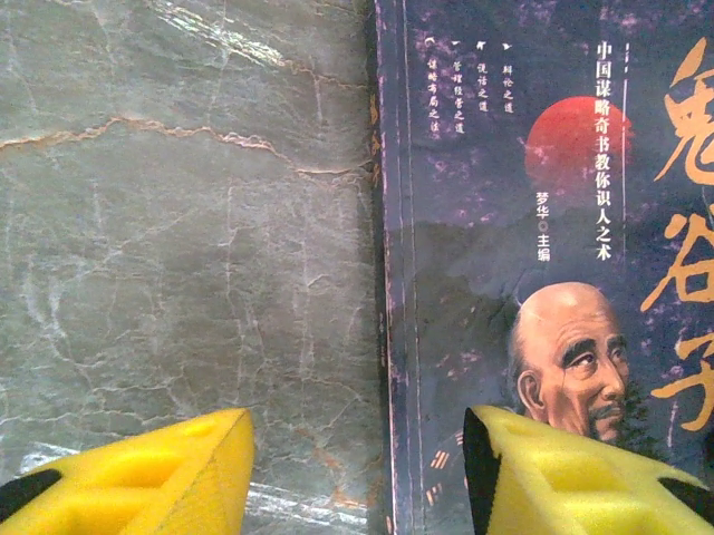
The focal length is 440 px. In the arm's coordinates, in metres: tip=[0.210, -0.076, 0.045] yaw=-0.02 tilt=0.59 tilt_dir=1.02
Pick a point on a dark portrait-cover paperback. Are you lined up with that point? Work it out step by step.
Dark portrait-cover paperback: pixel (502, 167)
Spot straight below the gripper: (318, 393)
Offset right in the picture ≈ 0.054 m
Offset up in the picture ≈ 0.066 m
Picture right, in the arm's axes = (cos(yaw), sin(yaw)) = (cos(-0.02), sin(-0.02)) = (1.000, -0.020)
Picture up, in the arm's axes = (-sin(yaw), cos(yaw)) = (0.020, 1.000)
Move = offset right · picture right + offset up · picture up = 0.054 · (1.000, -0.020) + 0.066 · (0.020, 1.000) = (0.055, 0.065) m
New position = tip + move = (0.210, -0.076) + (0.055, 0.065) = (0.265, -0.011) m
Length of the move = √(0.055² + 0.065²) = 0.085 m
Lined up (within 0.02 m)? 0.085 ≥ 0.02, so no
